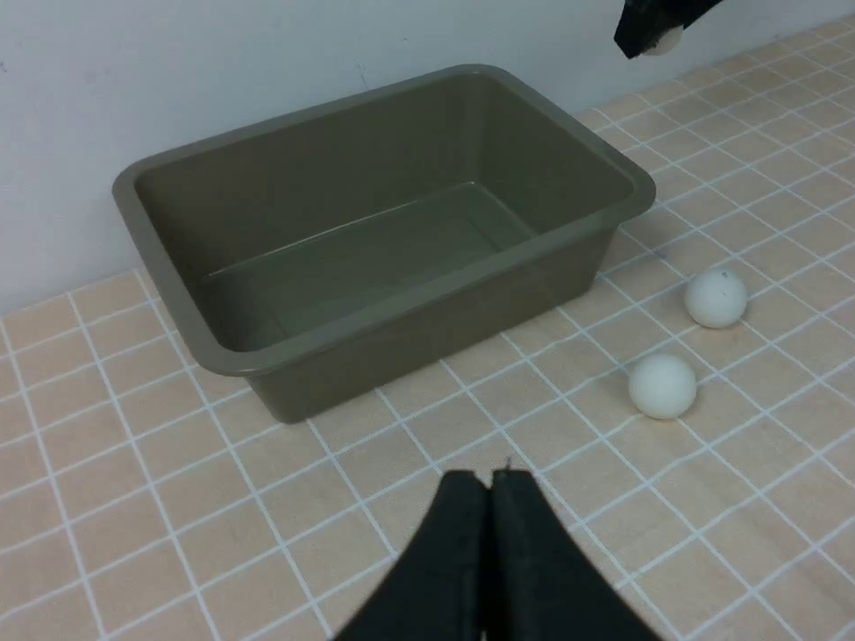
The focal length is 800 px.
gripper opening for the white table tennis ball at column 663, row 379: 3.9 centimeters
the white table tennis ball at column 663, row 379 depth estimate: 48.4 centimeters
